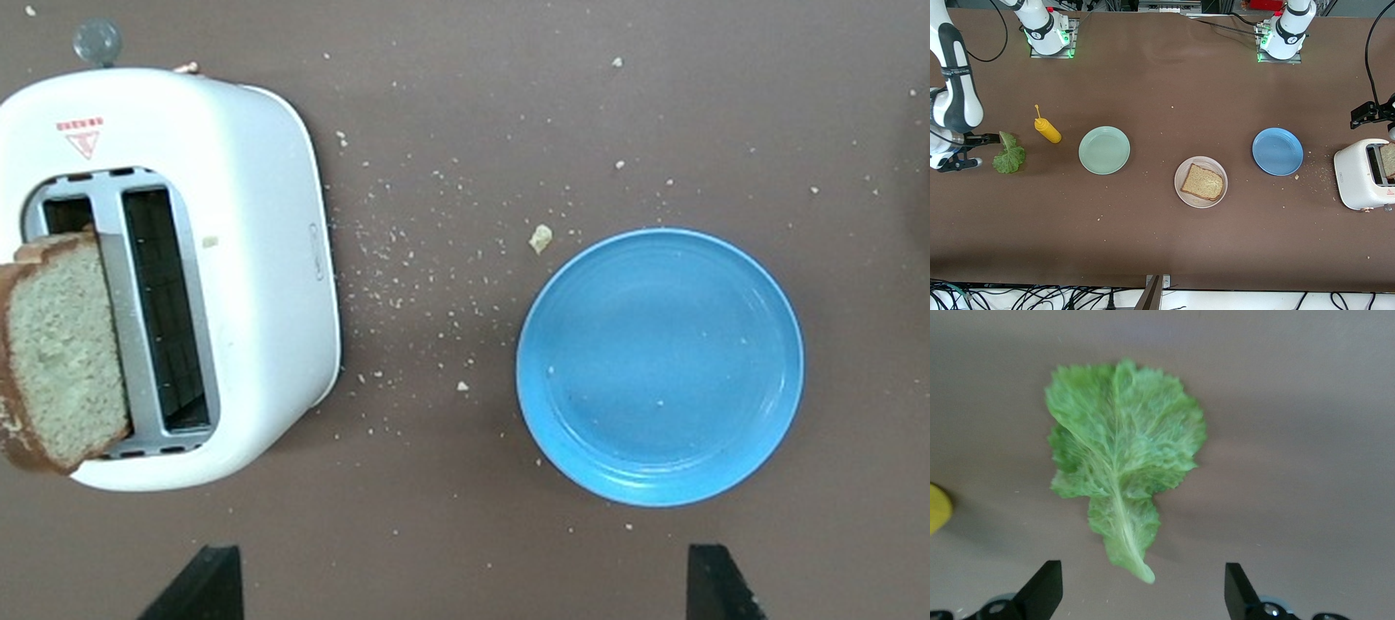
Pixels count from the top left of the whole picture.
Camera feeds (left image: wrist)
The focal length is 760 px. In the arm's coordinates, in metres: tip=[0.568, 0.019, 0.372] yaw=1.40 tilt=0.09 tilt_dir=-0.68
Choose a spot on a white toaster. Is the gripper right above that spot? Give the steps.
White toaster: at (238, 230)
Where the gripper would land: (524, 273)
Error right in the picture ≈ -0.140 m
Error up in the picture ≈ 0.049 m
Picture right, in the arm's axes = (cos(yaw), sin(yaw)) = (cos(1.40), sin(1.40)) = (0.170, 0.985)
Picture up, in the arm's axes = (-sin(yaw), cos(yaw)) = (-0.985, 0.170)
Move = error right · picture right + error up · picture up = -0.140 · (0.170, 0.985) + 0.049 · (-0.985, 0.170) = (-0.072, -0.130) m
New position = tip + move = (0.568, 0.019) + (-0.072, -0.130) = (0.496, -0.111) m
Length of the move = √((-0.072)² + (-0.130)²) = 0.149 m
Lined up (within 0.02 m)? 0.149 ≥ 0.02, so no
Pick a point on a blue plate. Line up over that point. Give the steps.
Blue plate: at (659, 365)
Where the gripper would land: (524, 273)
Error right in the picture ≈ 0.097 m
Error up in the picture ≈ -0.067 m
Picture right, in the arm's axes = (cos(yaw), sin(yaw)) = (cos(1.40), sin(1.40)) = (0.170, 0.985)
Picture up, in the arm's axes = (-sin(yaw), cos(yaw)) = (-0.985, 0.170)
Move = error right · picture right + error up · picture up = 0.097 · (0.170, 0.985) + (-0.067) · (-0.985, 0.170) = (0.082, 0.084) m
New position = tip + move = (0.568, 0.019) + (0.082, 0.084) = (0.650, 0.103) m
Length of the move = √(0.082² + 0.084²) = 0.117 m
Lined up before moving (within 0.02 m)? 0.117 ≥ 0.02, so no
